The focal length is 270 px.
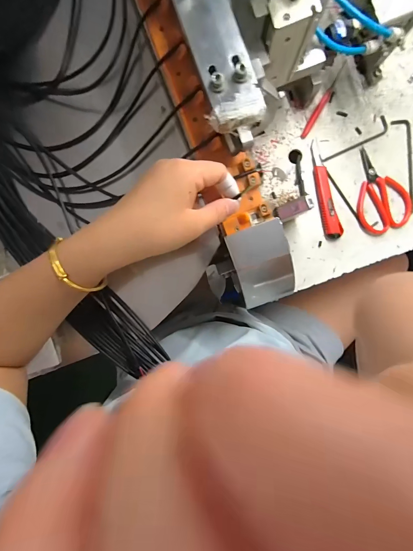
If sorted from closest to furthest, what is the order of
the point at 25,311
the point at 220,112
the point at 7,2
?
1. the point at 220,112
2. the point at 25,311
3. the point at 7,2

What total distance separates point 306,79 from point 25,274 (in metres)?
0.417

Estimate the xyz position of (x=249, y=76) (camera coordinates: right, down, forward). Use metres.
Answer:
(0.034, -0.157, 0.216)

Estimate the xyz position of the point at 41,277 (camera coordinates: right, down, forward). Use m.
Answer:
(-0.149, 0.002, 0.243)

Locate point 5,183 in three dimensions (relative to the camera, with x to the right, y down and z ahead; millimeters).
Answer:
(-226, -104, 304)

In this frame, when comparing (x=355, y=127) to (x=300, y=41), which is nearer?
(x=300, y=41)

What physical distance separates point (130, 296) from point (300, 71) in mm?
368

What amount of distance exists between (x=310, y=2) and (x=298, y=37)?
0.027 m

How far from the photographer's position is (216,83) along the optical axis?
0.214m

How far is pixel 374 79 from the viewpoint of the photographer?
1.325 ft

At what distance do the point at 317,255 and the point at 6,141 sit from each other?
0.437 metres

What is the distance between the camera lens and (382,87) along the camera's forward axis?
1.351 ft

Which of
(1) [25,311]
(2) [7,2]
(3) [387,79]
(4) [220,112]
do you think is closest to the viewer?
(4) [220,112]

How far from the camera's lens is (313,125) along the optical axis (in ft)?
1.368

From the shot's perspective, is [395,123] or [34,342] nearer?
[34,342]

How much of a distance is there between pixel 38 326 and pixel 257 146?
38.3 centimetres

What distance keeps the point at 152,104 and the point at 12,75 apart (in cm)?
15.9

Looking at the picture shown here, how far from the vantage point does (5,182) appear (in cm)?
30.4

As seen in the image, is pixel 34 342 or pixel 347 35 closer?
pixel 34 342

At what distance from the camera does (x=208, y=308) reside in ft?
1.596

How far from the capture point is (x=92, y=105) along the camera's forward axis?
1.106 ft

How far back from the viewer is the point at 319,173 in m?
0.413

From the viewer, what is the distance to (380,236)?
42.7cm
